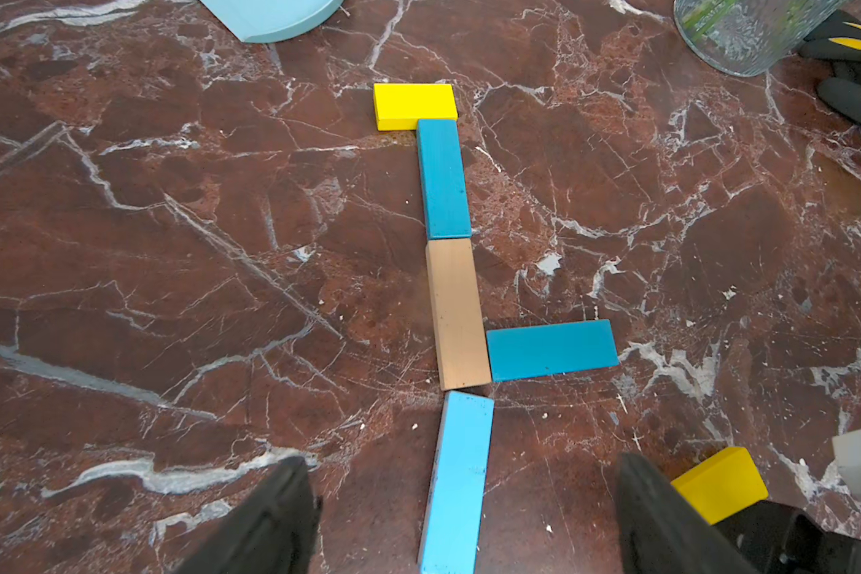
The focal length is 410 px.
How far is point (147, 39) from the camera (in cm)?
29.5
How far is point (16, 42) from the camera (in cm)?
27.3
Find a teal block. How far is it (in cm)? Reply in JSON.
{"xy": [442, 169], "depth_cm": 29.8}
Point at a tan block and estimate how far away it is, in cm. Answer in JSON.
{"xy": [462, 355], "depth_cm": 25.6}
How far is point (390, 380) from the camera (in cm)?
25.5
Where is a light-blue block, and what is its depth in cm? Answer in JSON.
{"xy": [467, 422], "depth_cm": 24.4}
